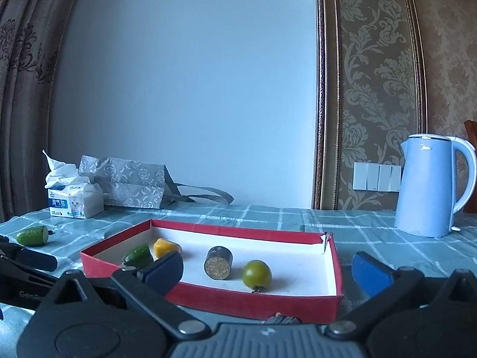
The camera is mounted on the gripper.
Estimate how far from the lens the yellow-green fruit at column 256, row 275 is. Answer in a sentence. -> The depth of the yellow-green fruit at column 256, row 275 is 0.282 m.
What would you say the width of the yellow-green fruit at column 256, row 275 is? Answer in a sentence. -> The span of the yellow-green fruit at column 256, row 275 from edge to edge is 0.036 m.
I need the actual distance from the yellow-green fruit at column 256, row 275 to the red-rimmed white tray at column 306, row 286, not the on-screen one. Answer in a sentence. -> Measured in 3D, the distance from the yellow-green fruit at column 256, row 275 to the red-rimmed white tray at column 306, row 286 is 0.067 m.
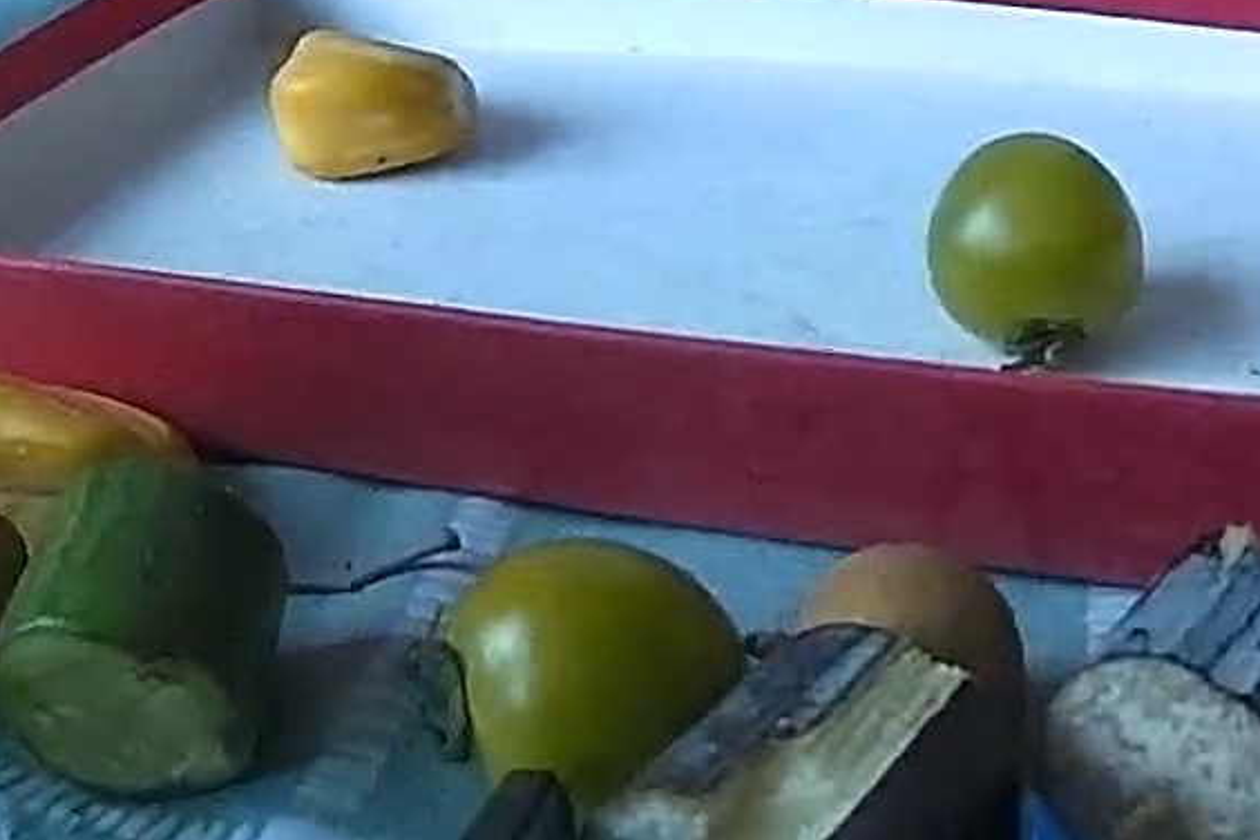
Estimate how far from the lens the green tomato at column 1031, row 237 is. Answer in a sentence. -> The depth of the green tomato at column 1031, row 237 is 0.258 m.
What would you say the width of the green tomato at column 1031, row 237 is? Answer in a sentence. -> The span of the green tomato at column 1031, row 237 from edge to edge is 0.034 m.
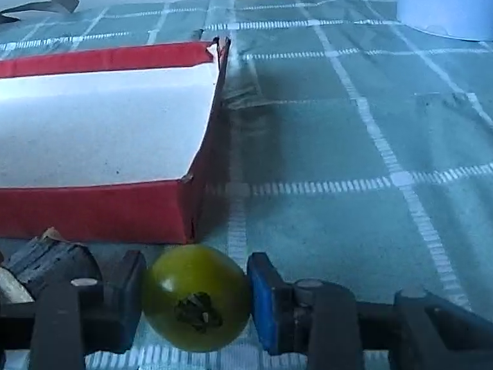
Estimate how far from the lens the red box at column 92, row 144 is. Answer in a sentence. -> The depth of the red box at column 92, row 144 is 0.306 m.
